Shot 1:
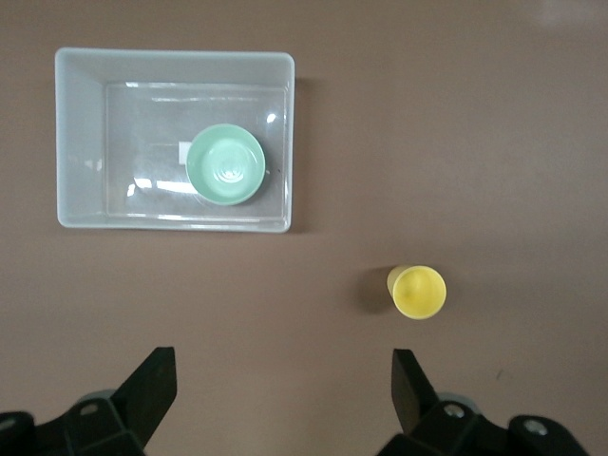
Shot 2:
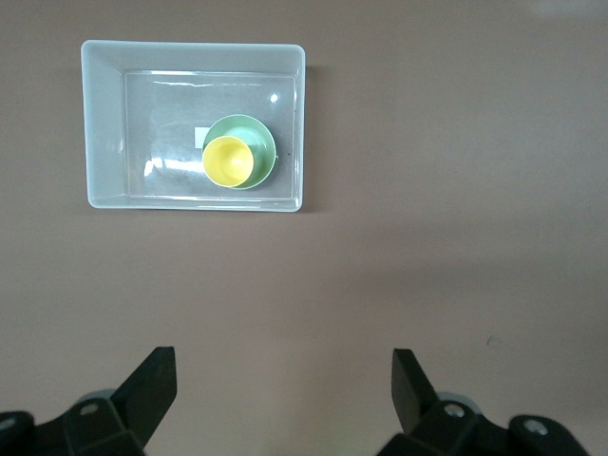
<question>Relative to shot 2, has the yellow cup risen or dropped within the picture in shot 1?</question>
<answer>Dropped.</answer>
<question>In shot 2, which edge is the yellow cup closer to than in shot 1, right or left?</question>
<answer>Left.</answer>
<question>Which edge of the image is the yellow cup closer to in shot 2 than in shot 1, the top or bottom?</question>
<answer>Top.</answer>
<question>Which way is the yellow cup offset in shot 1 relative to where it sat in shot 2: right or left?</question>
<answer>Right.</answer>
